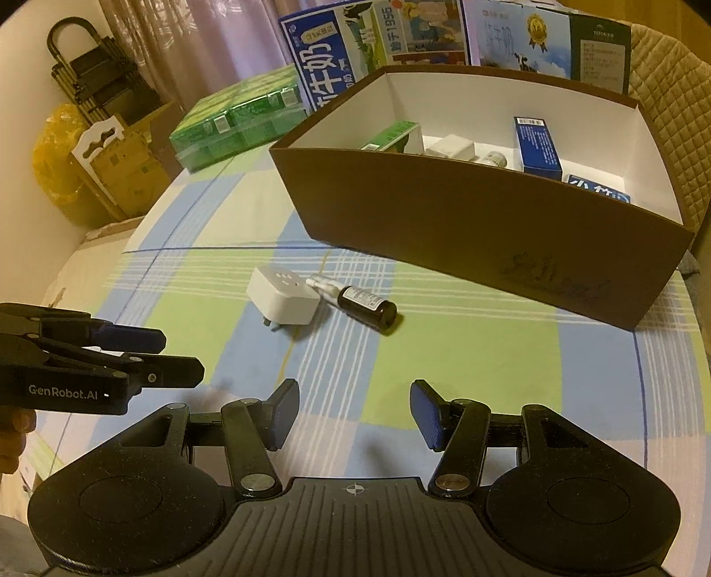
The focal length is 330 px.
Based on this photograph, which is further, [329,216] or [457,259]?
[329,216]

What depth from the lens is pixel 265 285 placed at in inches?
10.64

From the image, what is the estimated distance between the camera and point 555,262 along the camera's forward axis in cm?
21.0

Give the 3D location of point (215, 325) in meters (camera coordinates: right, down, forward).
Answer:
(-0.146, 0.019, 0.327)

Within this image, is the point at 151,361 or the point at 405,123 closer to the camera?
the point at 151,361

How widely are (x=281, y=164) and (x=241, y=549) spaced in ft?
0.97

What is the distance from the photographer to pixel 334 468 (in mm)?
216

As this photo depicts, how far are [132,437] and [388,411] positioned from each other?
0.19 metres

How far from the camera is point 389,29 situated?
14.13 inches

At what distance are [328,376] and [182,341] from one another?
0.18 metres

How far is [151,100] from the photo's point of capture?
1.43 metres

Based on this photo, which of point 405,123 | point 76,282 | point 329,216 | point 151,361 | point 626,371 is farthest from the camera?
point 76,282

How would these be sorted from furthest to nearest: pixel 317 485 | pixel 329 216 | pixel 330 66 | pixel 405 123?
pixel 330 66
pixel 405 123
pixel 329 216
pixel 317 485

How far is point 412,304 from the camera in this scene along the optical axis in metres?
0.28

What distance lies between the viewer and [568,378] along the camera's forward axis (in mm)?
208

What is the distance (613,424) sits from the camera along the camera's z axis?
0.578ft

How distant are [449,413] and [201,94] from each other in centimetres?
197.4

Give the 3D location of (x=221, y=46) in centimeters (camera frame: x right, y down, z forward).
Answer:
(-65.1, -128.1, 115.7)

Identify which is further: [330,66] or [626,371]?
[330,66]

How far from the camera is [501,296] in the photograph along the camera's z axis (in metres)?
0.27

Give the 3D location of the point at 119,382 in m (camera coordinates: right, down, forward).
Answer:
(-0.102, 0.032, 0.115)

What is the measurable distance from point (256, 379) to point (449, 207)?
21.1cm

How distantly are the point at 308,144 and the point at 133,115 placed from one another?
6.097ft
